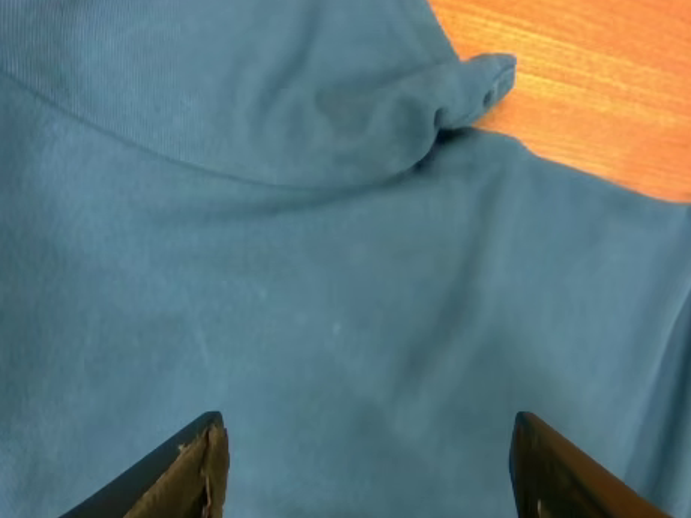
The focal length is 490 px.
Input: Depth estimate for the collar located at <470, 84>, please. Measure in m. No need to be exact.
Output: Roughly 0.26 meters
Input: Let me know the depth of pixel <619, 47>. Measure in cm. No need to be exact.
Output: Roughly 30 centimeters
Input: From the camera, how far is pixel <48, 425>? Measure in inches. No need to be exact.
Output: Roughly 7 inches
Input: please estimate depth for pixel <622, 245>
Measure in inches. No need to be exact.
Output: Roughly 11 inches
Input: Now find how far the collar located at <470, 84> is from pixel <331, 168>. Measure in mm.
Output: Roughly 94 millimeters
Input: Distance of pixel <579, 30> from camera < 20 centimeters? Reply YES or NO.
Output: NO
